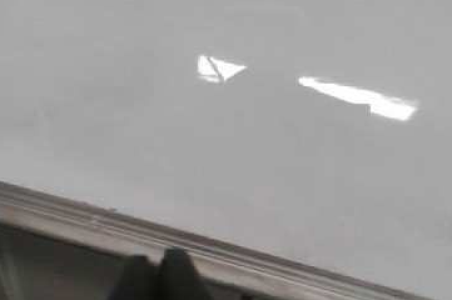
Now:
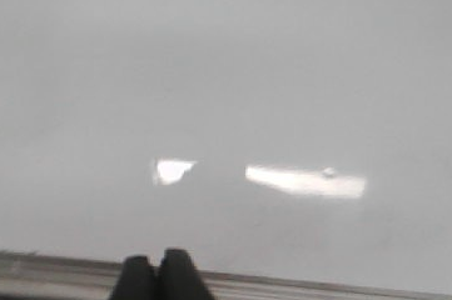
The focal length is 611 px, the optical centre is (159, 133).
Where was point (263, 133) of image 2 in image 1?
[367, 136]
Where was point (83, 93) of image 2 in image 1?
[184, 63]
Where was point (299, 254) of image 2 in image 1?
[379, 260]
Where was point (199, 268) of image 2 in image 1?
[274, 254]
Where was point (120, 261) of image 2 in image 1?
[196, 234]
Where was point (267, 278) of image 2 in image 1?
[341, 276]
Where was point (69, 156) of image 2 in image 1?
[160, 125]
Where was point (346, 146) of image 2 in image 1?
out of view
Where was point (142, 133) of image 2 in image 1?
[239, 114]
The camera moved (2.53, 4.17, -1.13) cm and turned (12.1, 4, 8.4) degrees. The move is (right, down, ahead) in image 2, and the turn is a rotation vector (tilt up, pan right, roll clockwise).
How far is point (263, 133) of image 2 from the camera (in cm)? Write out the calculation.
Match in image 1: (367, 136)
Lens distortion: small
Corrected for the turn = (367, 136) rotated by (-12.1, -4, -8.4) degrees = (331, 238)
Shift in y = 238 − 133 = 105 px
Pixels from centre = 238 − 133 = 105 px
Depth = (focal length × move down − pixels from centre × move ahead) / shift = (611 × 4.17 − 105 × (-1.13)) / 105 = (2547.87 − (-118.65)) / 105 = 2666.52 / 105 = 25.4 cm
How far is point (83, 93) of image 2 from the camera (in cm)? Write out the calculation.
Match in image 1: (184, 63)
Lens distortion: small
Corrected for the turn = (184, 63) rotated by (-12.1, -4, -8.4) degrees = (140, 192)
Shift in y = 192 − 93 = 99 px
Pixels from centre = 192 − 133 = 59 px
Depth = (focal length × move down − pixels from centre × move ahead) / shift = (611 × 4.17 − 59 × (-1.13)) / 99 = (2547.87 − (-66.67)) / 99 = 2614.54 / 99 = 26.4 cm
